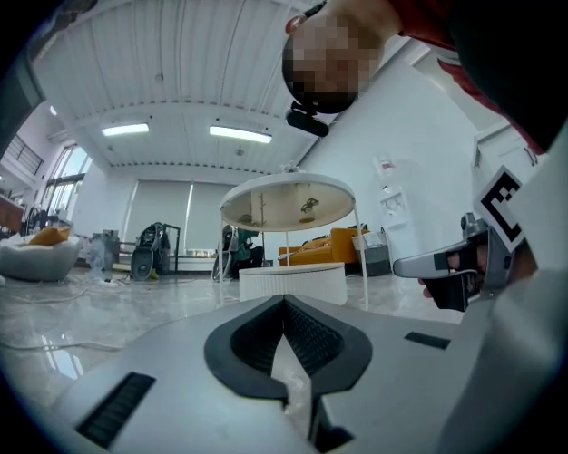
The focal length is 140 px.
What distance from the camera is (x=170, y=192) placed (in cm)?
306.0

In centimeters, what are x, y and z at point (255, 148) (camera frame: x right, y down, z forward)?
(-68.6, -191.3, 300.7)

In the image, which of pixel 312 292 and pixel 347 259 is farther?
pixel 347 259

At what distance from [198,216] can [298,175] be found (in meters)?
3.735

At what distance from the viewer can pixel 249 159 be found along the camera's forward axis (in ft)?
11.003

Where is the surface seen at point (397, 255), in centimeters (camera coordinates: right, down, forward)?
(109.4, 27.9, 108.9)

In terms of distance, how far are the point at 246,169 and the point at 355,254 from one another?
362.1cm

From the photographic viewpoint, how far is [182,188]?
127.11 inches

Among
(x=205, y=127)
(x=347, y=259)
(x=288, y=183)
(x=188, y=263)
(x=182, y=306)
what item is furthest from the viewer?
(x=188, y=263)

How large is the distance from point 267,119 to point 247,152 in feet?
3.683

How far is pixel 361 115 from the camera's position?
1691 mm

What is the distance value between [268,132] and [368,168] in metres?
2.160

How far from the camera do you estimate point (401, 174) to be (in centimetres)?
122.4

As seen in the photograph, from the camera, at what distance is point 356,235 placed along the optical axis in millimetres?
1519

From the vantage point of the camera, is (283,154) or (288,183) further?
(283,154)

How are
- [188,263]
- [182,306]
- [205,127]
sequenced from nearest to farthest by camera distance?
1. [182,306]
2. [205,127]
3. [188,263]

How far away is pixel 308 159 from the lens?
10.160 ft

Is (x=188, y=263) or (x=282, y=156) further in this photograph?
(x=282, y=156)

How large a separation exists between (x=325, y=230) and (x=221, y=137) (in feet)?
9.739

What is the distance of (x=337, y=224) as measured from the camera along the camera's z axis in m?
2.238

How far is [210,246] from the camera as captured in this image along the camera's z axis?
325.6 centimetres

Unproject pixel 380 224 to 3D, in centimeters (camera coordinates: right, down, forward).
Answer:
(123.4, -3.4, 155.0)

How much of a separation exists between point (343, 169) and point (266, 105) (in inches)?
71.34
